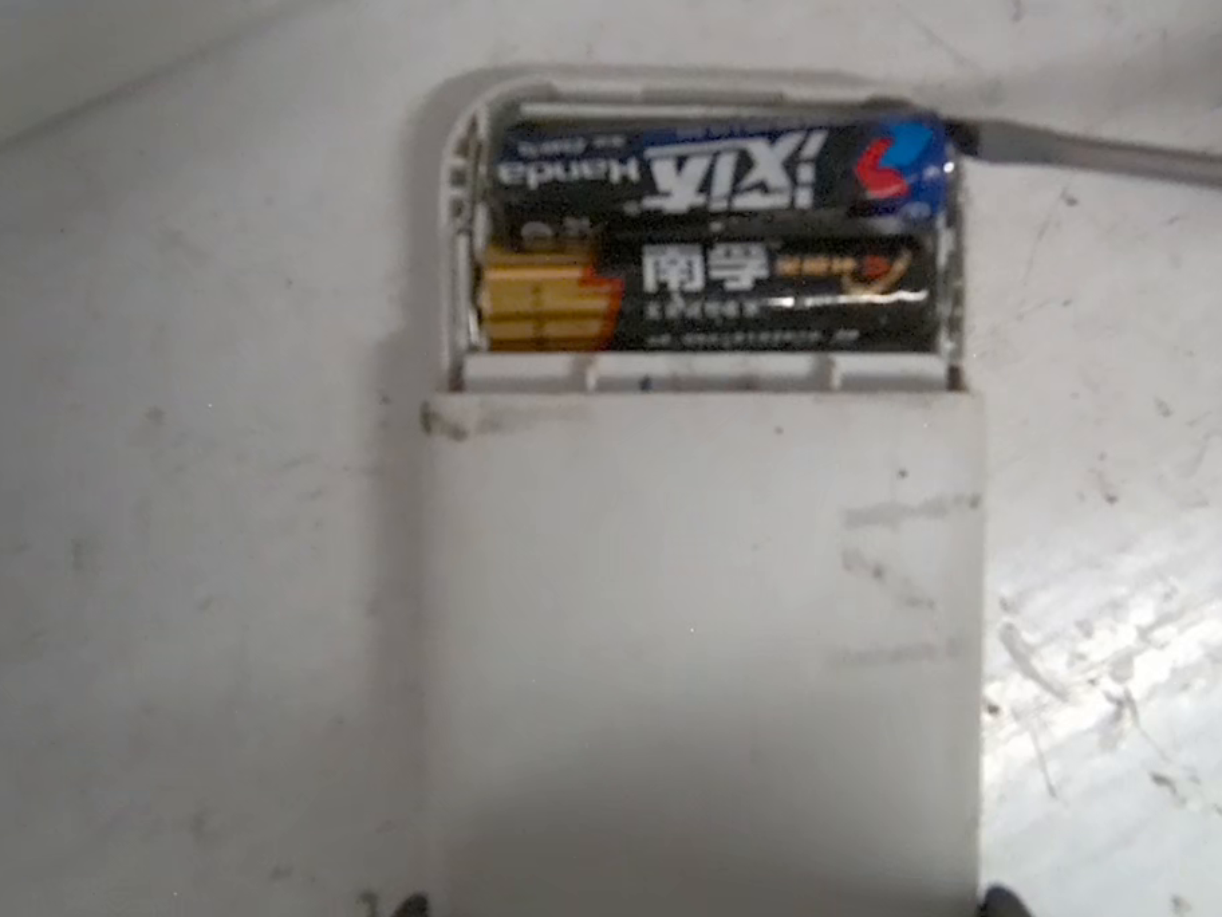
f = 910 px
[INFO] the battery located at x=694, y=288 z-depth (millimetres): 87
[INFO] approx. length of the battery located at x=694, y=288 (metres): 0.04
